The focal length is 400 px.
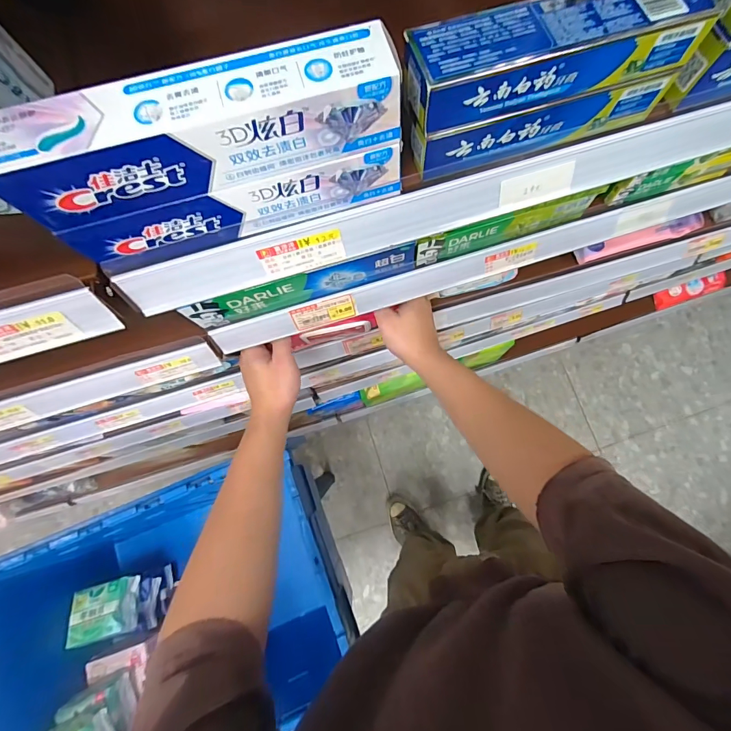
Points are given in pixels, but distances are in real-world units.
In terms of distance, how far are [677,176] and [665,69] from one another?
0.752ft

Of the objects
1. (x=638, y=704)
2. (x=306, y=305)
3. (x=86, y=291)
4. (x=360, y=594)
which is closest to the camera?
(x=638, y=704)

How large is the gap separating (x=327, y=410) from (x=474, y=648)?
34.33 inches

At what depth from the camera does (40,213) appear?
0.729 ft

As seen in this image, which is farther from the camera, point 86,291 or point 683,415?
point 683,415

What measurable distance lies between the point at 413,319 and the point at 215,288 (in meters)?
0.24

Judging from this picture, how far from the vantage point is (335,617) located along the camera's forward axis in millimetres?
715

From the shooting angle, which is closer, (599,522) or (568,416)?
(599,522)

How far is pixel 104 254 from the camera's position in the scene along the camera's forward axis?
265 mm

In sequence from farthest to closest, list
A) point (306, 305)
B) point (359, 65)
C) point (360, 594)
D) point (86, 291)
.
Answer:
point (360, 594)
point (306, 305)
point (86, 291)
point (359, 65)

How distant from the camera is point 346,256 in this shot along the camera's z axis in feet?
1.03

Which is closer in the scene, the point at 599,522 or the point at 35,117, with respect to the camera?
the point at 35,117

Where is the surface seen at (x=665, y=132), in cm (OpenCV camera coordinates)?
(24.9, -19.4, 29.8)

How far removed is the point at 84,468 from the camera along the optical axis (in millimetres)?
1169

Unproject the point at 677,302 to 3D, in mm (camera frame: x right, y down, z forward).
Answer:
(1206, -249, 1430)

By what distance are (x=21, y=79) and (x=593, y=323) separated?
157.5 cm

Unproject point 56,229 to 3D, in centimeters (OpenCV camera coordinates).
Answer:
(-17.6, -8.0, 23.6)

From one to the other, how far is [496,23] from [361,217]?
0.14 metres

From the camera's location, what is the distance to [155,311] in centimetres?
32.4

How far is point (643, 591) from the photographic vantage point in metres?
0.27

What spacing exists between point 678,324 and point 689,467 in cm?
61.5

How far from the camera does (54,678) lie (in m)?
0.86

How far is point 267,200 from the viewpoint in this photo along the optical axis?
0.834 feet
